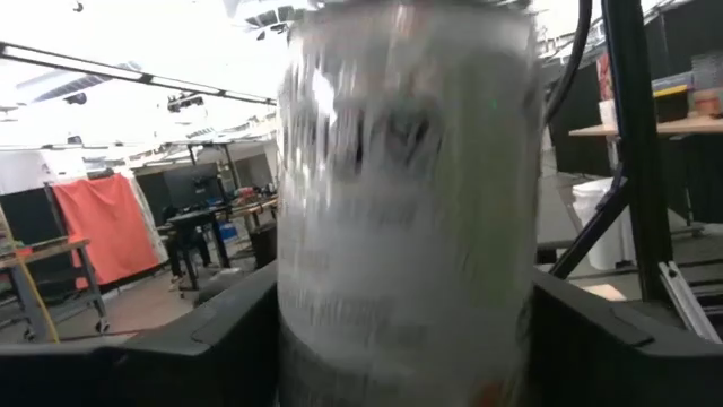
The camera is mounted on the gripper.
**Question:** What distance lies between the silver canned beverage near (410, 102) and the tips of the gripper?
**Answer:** 2.3 in

